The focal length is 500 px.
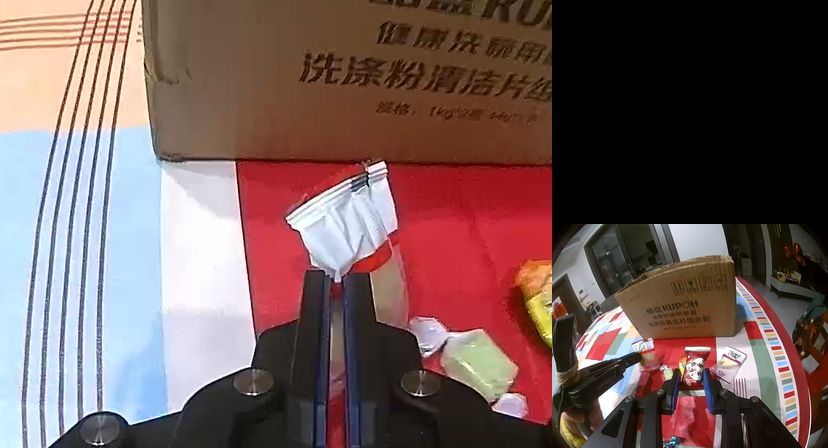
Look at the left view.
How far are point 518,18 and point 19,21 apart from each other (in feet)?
0.832

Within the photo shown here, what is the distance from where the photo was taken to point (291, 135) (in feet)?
0.615

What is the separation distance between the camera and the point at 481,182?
21.1 centimetres

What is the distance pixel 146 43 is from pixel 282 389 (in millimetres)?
113

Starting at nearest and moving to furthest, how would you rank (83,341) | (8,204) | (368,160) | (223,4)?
(223,4) → (83,341) → (8,204) → (368,160)

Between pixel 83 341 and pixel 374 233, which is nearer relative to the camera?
pixel 374 233

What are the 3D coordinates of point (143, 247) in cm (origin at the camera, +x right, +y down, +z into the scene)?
(-4.8, 0.9, 17.7)

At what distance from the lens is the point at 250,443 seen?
0.074 m

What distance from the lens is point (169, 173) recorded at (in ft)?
0.642

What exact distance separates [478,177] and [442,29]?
0.089 metres

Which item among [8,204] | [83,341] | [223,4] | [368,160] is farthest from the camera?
[368,160]

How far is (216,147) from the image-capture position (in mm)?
191

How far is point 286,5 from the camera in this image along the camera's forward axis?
134 mm

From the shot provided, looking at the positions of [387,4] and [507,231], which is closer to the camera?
[387,4]

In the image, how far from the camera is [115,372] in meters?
0.152

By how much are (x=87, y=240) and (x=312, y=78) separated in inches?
3.94

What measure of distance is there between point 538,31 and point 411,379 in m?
0.129

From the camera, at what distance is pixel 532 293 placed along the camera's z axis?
0.164 metres

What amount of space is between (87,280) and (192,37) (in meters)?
0.090

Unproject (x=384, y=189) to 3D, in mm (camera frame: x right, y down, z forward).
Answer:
(31, -10, 139)

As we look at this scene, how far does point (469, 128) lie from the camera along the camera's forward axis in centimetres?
18.8

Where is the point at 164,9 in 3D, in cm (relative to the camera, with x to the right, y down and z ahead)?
(-3.4, -6.2, 13.4)

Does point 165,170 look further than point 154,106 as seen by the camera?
Yes
